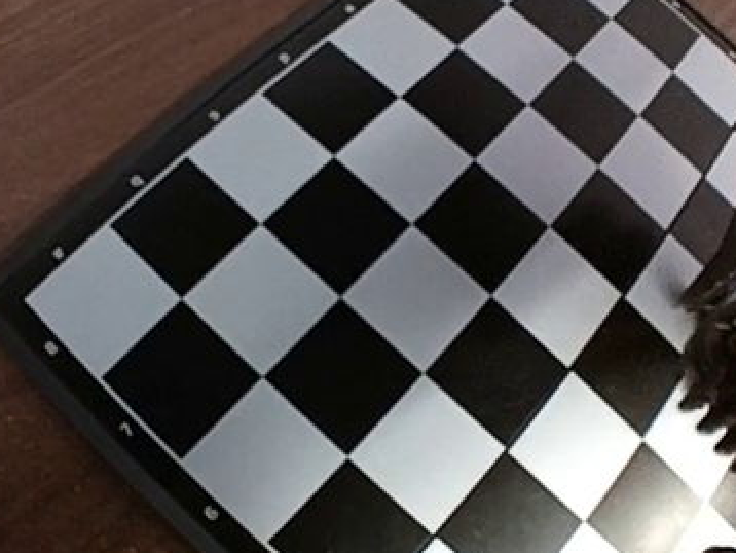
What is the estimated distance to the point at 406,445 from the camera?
18.5 cm

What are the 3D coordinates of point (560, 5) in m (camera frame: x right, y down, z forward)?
(0.075, -0.104, 0.246)

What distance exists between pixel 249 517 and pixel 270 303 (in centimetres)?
5.9

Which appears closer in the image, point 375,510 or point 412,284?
point 375,510

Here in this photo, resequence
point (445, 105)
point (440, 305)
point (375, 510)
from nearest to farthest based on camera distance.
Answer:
point (375, 510) < point (440, 305) < point (445, 105)

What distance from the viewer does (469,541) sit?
18.0 centimetres

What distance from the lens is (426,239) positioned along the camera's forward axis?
0.674ft

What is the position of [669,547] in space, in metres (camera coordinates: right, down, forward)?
(0.093, 0.082, 0.187)

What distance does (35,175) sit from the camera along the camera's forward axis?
0.209 m

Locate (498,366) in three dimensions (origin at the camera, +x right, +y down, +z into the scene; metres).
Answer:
(0.038, 0.026, 0.196)

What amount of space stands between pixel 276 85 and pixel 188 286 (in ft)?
0.235

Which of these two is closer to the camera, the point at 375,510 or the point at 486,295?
the point at 375,510

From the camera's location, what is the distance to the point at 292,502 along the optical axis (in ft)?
0.578

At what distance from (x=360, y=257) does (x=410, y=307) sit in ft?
0.066

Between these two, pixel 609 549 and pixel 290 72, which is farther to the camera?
pixel 290 72

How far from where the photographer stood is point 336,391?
0.614 feet

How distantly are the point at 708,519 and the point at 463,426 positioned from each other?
8.8 centimetres

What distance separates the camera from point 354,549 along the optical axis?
0.175 m

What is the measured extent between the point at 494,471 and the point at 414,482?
0.076 ft

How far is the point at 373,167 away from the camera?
210 mm

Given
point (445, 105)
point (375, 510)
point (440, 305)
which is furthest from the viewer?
point (445, 105)

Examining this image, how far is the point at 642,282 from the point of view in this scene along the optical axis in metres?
0.213

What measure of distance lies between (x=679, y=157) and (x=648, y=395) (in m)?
0.089
